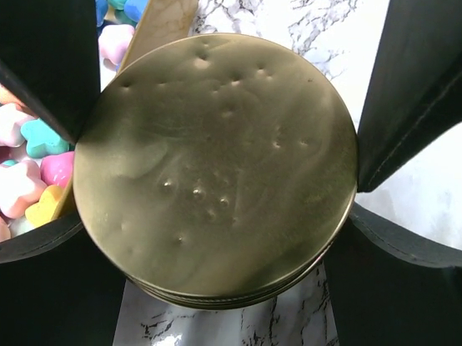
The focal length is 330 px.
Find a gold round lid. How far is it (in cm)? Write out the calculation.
Location: (216, 157)
Opposite edges: (74, 166), (356, 166)
Apparent span = 356 − 74 = 282 px
Real span ≈ 7.7 cm
Depth = focal length × real span ÷ apparent span = 330 × 7.7 ÷ 282 = 9.0 cm
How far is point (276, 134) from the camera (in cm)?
9.2
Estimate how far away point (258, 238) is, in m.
0.081
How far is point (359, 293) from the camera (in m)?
0.089
